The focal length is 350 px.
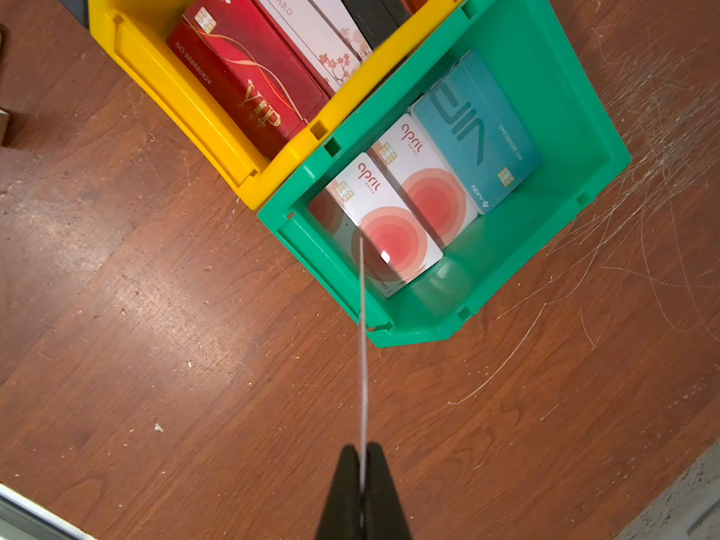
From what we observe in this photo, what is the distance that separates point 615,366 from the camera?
12.56 inches

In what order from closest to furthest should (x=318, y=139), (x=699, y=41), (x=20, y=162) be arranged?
(x=318, y=139)
(x=20, y=162)
(x=699, y=41)

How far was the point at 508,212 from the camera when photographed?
230 millimetres

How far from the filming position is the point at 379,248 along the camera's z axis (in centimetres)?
24.9

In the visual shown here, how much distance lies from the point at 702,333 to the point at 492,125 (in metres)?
0.29

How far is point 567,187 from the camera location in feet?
0.66

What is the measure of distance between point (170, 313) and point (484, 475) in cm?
30.5

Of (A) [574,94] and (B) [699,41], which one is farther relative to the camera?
(B) [699,41]

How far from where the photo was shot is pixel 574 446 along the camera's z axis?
1.093 ft

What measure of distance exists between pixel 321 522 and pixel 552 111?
0.23m

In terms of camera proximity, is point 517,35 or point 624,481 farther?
point 624,481

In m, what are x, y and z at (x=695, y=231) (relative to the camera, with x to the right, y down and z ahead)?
(0.292, -0.032, 0.300)

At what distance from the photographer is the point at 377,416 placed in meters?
0.30

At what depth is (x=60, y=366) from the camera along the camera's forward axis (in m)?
0.25

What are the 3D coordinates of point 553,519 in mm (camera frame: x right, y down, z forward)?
(194, 235, 350)

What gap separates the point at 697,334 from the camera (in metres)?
0.32

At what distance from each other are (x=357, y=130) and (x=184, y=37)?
0.429 ft

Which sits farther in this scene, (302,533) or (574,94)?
(302,533)

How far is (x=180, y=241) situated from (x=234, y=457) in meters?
0.17

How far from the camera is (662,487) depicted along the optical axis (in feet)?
1.19

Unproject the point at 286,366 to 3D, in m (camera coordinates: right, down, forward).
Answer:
(-0.059, 0.072, 0.276)

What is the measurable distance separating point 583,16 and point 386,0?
0.15 m

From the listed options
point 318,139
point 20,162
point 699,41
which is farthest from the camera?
point 699,41
